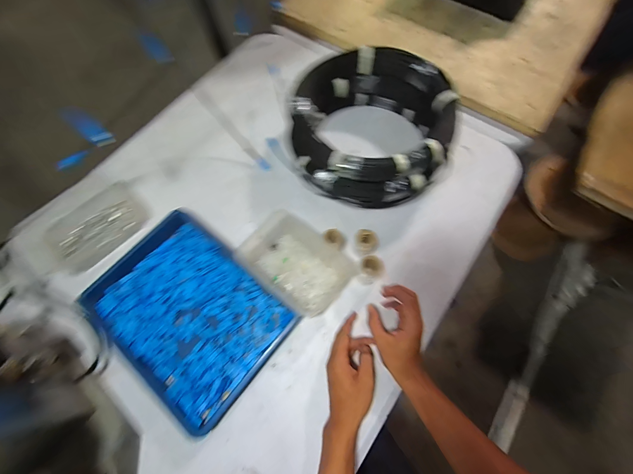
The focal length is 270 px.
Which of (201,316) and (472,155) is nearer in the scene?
(201,316)

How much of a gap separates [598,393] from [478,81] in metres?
1.258

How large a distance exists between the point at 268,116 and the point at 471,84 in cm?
48.7

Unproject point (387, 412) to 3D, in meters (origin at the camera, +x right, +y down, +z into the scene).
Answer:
(0.110, 0.272, 0.420)

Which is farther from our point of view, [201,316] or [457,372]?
[457,372]

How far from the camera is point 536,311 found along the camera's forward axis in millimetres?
1129

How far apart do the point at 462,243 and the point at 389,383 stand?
0.932ft

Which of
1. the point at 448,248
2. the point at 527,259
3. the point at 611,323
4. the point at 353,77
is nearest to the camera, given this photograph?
the point at 448,248

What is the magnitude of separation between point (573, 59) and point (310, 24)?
0.637 meters

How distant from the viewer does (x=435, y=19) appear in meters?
0.727

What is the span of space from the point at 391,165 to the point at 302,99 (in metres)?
0.210

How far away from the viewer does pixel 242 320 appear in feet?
1.541

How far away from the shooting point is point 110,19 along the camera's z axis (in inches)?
48.99

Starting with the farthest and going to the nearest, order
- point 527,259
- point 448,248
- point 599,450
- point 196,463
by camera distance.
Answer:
point 527,259 > point 599,450 > point 448,248 > point 196,463

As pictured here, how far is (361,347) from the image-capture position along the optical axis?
0.426m

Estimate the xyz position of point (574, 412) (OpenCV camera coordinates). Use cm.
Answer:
(97.8, 66.6, 103.0)

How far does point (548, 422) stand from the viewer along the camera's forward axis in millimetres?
1047

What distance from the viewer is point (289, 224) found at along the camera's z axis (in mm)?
508

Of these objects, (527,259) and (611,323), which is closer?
(611,323)

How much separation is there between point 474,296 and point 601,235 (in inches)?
20.48

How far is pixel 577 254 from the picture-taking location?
112.3 centimetres

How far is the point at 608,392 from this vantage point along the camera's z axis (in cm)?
105.1

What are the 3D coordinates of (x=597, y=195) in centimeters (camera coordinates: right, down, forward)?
(71.3, -10.6, 68.9)
